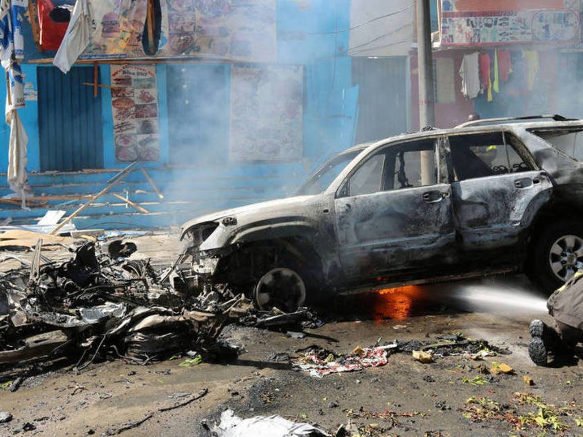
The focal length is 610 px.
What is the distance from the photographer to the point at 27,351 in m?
4.72

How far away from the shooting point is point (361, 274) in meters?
6.07

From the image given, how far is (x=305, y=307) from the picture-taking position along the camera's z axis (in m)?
5.98

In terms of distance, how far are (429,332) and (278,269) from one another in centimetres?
154

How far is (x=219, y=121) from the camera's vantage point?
15.0 m

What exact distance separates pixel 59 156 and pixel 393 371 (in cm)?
1201

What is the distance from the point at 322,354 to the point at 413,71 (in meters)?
12.1

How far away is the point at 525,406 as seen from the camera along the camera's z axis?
158 inches

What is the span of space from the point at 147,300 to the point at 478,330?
3.08 metres

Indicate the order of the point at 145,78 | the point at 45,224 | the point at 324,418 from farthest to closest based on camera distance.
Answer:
the point at 145,78, the point at 45,224, the point at 324,418

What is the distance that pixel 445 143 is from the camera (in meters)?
6.44

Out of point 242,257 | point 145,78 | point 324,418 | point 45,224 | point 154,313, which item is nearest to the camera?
point 324,418

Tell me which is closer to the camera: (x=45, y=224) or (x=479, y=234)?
(x=479, y=234)

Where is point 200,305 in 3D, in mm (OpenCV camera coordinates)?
(-817, 784, 5468)

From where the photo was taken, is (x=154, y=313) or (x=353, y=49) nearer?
(x=154, y=313)

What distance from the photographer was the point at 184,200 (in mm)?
13853

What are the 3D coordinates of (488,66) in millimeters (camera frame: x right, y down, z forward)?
(4996, -3860, 15560)

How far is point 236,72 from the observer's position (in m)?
15.0

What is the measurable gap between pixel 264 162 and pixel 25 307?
10.4 meters

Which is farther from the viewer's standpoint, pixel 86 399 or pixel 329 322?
pixel 329 322

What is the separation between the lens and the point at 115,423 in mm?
3855

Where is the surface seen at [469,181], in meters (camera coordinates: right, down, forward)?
(1.84, -0.38, 6.30)

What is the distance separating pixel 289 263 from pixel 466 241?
1818 mm
